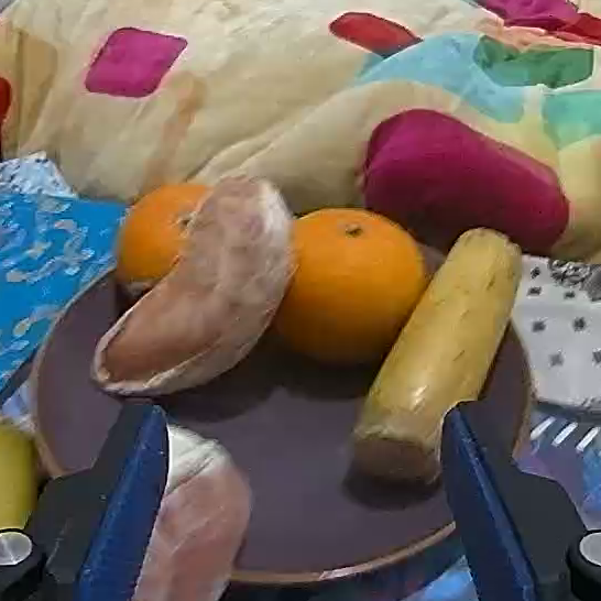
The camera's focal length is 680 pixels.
Can you confirm whether the small orange located at (x=359, y=282) is wider than 8 cm? Answer: Nope
How should the dark round plate located at (x=279, y=411) be displaced, using the camera's left/right, up/down and forward/back directions, so that it sits where the small orange located at (x=359, y=282) is? [cm] Round it. Count right and down and forward as positive. Answer: (3, -5, -1)
